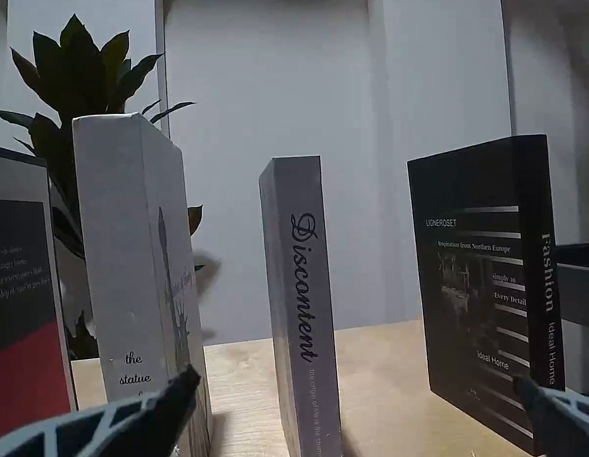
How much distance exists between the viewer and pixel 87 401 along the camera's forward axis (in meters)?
0.571

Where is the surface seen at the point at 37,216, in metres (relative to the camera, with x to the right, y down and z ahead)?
(-0.218, -0.011, 0.413)

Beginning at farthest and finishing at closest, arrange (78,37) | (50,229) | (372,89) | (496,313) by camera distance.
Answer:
(372,89), (78,37), (50,229), (496,313)

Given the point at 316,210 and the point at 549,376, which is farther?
the point at 549,376

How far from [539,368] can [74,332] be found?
5.100ft

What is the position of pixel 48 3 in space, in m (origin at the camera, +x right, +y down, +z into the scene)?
(-0.819, -0.740, 1.574)

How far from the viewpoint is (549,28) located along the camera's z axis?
2.020 m

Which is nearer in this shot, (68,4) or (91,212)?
(91,212)

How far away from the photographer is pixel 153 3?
5.298 ft

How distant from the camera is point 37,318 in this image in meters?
0.391

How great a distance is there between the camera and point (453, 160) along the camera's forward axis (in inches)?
16.05

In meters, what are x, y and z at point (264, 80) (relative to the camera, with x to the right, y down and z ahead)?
(-0.124, -0.565, 1.859)

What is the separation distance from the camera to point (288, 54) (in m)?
1.869

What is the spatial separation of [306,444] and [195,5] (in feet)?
6.061

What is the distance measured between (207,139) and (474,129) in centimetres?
100.7

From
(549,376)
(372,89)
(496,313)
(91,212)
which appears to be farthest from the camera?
(372,89)

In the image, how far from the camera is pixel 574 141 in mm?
2033

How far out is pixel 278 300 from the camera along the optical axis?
34.0 cm

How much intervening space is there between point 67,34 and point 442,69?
1.241 meters

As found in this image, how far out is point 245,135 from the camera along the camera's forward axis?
1854 mm

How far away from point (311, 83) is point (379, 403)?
1.583m

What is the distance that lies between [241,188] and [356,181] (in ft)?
1.454

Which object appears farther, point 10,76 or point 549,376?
point 10,76
